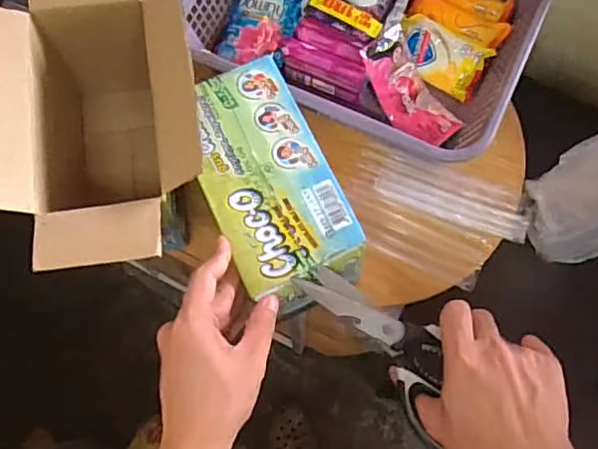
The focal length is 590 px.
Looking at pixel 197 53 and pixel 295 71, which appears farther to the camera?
pixel 295 71

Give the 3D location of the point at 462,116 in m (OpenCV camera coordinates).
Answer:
(0.182, -0.120, 0.648)

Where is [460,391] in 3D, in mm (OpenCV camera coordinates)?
(109, 112, 393)

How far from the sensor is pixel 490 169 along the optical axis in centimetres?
65.0

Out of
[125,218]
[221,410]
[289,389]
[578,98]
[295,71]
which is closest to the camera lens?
[221,410]

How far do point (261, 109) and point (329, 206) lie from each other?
106 mm

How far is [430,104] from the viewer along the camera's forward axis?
666mm

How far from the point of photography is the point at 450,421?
1.300 feet

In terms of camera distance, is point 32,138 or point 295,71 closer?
point 32,138

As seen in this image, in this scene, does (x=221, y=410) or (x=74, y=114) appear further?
(x=74, y=114)

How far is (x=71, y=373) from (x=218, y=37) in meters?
1.002

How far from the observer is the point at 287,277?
46.4 centimetres

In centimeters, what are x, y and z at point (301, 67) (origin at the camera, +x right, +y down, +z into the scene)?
(0.3, -16.9, 63.7)

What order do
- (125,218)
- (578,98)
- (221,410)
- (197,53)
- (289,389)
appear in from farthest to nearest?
(289,389)
(578,98)
(197,53)
(125,218)
(221,410)

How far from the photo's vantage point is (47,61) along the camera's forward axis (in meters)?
0.572

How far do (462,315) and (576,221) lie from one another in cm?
20.8

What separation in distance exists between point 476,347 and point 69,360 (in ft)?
3.998

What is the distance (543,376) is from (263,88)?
1.054 feet

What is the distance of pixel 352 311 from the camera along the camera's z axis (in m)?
0.453

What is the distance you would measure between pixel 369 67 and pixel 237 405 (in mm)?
379

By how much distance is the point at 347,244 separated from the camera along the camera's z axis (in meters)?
0.469

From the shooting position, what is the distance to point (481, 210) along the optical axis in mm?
615

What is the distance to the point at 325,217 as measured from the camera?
477 mm
